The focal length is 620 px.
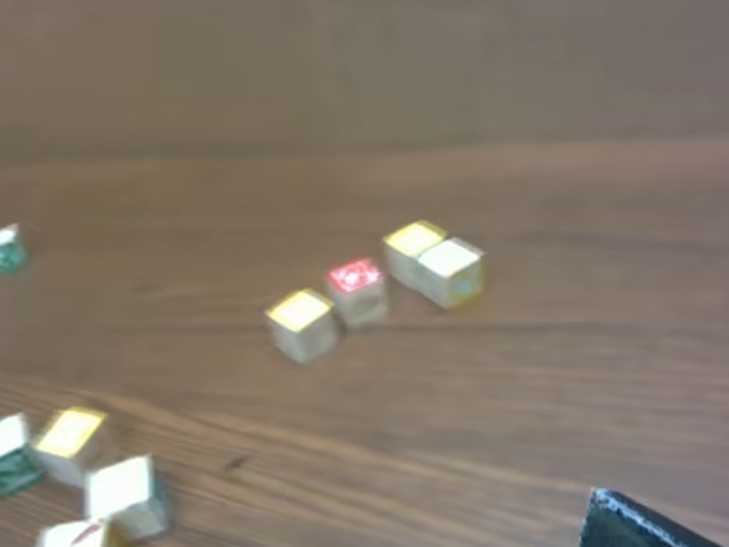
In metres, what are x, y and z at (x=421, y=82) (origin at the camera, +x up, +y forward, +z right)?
(0.180, 0.598, 0.051)

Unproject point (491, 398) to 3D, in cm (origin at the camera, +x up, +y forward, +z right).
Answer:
(-6.9, 34.7, 6.8)

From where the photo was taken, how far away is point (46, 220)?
25.77 inches

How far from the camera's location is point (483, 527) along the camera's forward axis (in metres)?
0.28

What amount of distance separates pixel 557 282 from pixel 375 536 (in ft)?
0.70

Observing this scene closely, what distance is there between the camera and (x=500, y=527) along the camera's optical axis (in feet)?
0.93

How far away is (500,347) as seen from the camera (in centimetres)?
37.7

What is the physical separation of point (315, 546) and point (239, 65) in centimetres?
51.7

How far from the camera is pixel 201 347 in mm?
424

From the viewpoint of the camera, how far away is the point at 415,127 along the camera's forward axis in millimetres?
626

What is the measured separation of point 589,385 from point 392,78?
371 mm

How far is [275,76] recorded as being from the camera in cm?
64.3

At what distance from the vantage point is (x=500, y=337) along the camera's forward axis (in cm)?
38.5

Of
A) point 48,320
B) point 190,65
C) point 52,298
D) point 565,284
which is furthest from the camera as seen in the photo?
point 190,65

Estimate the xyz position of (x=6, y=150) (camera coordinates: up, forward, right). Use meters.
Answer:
(0.184, 0.853, -0.530)

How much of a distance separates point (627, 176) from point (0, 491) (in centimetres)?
49.8

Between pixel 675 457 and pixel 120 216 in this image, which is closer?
pixel 675 457

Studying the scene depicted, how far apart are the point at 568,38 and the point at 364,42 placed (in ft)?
0.58

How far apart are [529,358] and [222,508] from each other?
7.52 inches

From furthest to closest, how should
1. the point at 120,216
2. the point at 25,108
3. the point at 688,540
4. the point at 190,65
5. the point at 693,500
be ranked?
1. the point at 25,108
2. the point at 190,65
3. the point at 120,216
4. the point at 693,500
5. the point at 688,540

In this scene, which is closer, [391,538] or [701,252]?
[391,538]

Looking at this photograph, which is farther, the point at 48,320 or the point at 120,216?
the point at 120,216

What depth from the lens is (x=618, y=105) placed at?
55.7 cm
